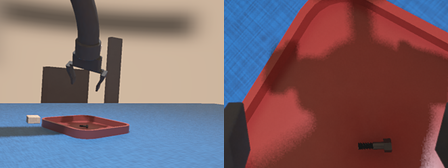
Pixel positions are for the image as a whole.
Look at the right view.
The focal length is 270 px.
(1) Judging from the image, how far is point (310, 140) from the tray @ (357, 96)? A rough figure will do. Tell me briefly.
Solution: They're about 5 cm apart.
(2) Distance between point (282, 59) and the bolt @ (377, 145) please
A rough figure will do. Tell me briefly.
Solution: It's about 11 cm.
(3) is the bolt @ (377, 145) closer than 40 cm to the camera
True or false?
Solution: True.
